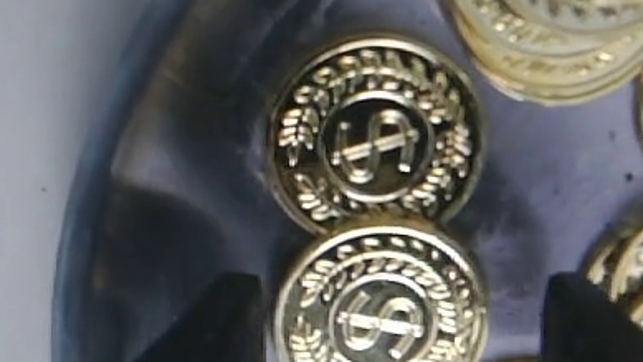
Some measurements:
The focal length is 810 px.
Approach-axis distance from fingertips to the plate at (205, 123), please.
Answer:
12 mm.
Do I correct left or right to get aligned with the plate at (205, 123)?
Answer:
Left.
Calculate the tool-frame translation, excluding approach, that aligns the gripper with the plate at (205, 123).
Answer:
Left by 30 mm, then up by 29 mm.
